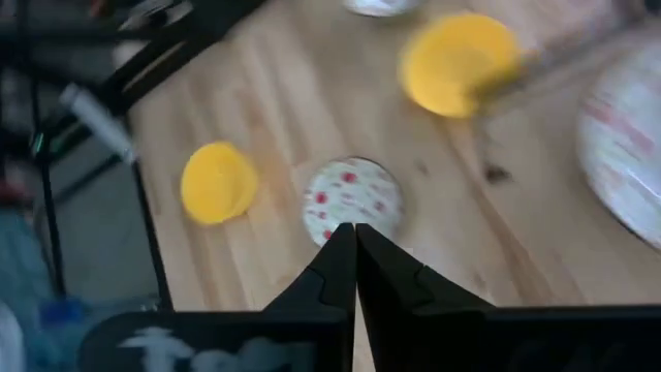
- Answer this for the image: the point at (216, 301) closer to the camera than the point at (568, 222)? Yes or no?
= No
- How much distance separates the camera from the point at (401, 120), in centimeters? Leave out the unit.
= 43.6
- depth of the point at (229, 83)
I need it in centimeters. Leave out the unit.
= 55.9
